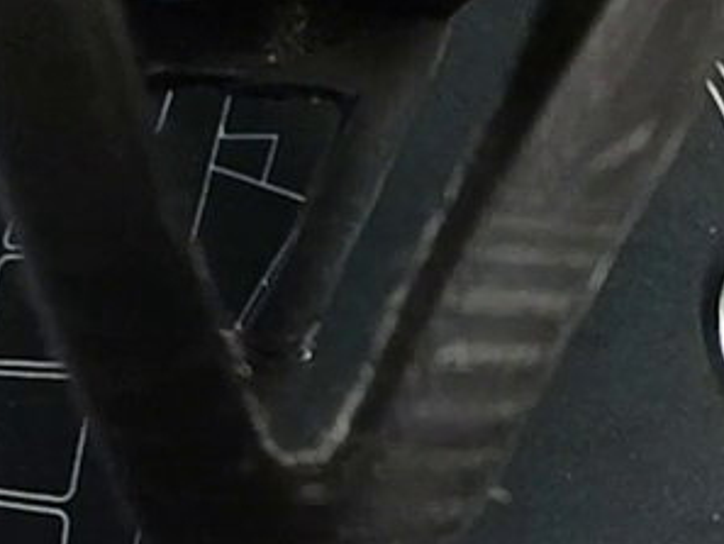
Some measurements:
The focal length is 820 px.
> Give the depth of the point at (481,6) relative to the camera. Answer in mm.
approximately 232mm
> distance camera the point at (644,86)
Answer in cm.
approximately 4.7cm
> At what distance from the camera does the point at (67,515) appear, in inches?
approximately 7.5in
